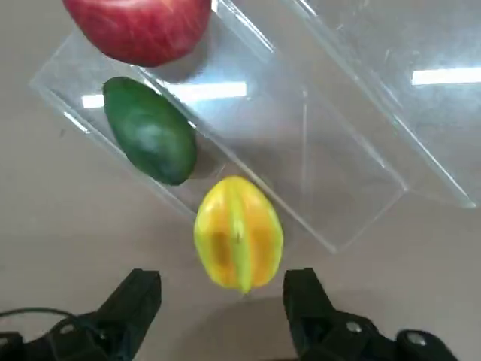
Width of the smooth dark-green oval fruit please. Answer: My estimate is 52mm.
What size is the smooth dark-green oval fruit along its longest edge? Answer: It's 97mm long.
